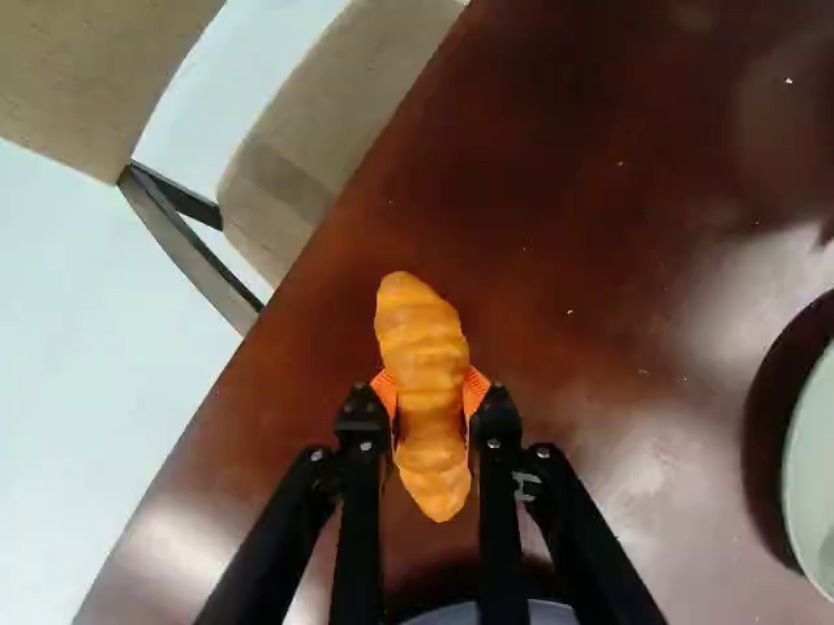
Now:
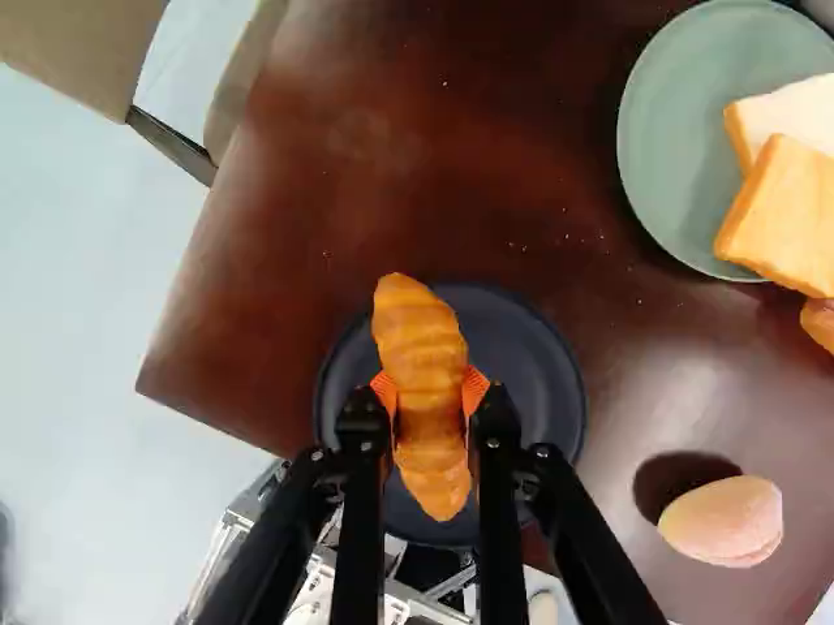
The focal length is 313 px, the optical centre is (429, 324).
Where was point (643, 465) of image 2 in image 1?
out of view
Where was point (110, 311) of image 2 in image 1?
[83, 326]
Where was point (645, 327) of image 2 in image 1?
out of view
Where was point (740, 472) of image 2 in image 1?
out of view
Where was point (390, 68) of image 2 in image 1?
[497, 279]
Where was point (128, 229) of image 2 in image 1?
[118, 240]
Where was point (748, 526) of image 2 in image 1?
out of view
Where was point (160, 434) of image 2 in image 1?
[118, 468]
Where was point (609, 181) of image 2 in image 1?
[760, 476]
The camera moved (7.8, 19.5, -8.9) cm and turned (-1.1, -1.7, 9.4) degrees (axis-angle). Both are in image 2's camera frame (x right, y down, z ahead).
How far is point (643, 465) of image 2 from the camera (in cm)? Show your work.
Match in image 1: out of view, so can't triangulate
Depth by eye: about 31.2 cm
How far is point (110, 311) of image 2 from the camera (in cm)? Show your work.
Match in image 1: (83, 326)
Lens distortion: too large to triangulate
Depth by eye: about 101.1 cm
